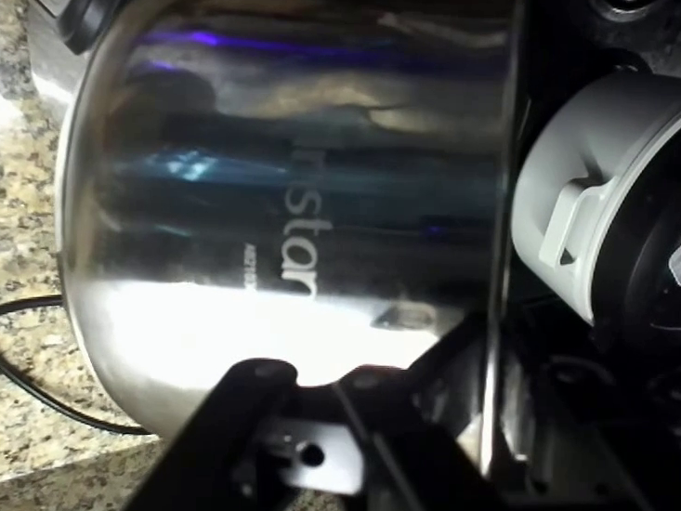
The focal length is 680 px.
Please report the distance between the lens and pixel (43, 131).
460 millimeters
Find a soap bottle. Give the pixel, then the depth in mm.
No soap bottle in view, so I can't say.
Can you tell how far the pot located at (662, 209) is from the camera?
521 millimeters
